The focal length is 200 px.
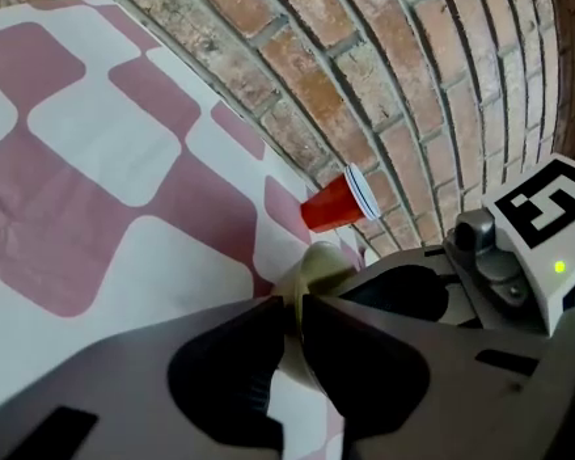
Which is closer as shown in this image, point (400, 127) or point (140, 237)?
point (140, 237)

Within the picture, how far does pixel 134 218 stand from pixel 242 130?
7.03 inches

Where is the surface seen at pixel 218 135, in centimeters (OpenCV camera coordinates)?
(-7.2, -9.5, 18.2)

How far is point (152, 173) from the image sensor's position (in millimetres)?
113

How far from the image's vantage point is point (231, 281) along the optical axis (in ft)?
0.449

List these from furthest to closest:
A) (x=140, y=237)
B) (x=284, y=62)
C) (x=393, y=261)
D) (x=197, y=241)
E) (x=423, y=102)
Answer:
(x=423, y=102), (x=284, y=62), (x=393, y=261), (x=197, y=241), (x=140, y=237)

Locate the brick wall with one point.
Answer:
[305, 11]

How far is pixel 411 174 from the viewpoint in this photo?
311 millimetres

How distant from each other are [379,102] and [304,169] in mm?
151

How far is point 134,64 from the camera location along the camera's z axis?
11.5 cm

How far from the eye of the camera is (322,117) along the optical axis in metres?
0.239

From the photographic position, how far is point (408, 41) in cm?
15.0

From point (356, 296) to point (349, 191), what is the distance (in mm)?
122

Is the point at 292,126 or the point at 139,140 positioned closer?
the point at 139,140

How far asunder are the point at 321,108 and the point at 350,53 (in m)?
0.078

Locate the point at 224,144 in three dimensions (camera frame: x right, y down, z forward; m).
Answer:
(-0.065, -0.086, 0.186)

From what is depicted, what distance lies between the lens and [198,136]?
0.158 m

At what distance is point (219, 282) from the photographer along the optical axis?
129 mm
